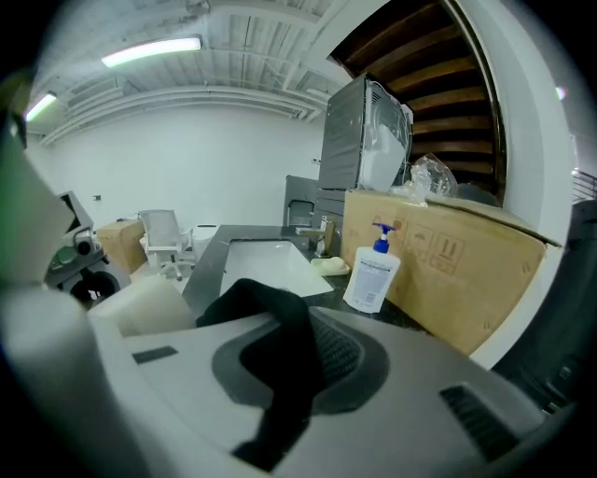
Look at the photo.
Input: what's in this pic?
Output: A fisheye view of a white-walled indoor space, with a sink in a dark counter, a pump bottle, a cardboard box and grey robot hardware up close.
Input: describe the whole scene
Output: A wide fisheye camera looks over a grey device with a black strap-like piece toward a dark countertop with a white sink. A pump bottle and a large cardboard box are on the right, with a tall grey object behind them. An office chair and another box stand near the white wall at the back, under exposed ceiling pipes and strip lights.
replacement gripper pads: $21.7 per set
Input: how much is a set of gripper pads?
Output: A set of gripper pads is $21.7.
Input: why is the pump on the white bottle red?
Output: The pump on that bottle is blue, not red.
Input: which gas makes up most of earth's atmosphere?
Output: nitrogen
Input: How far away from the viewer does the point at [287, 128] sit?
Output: 2.23 m
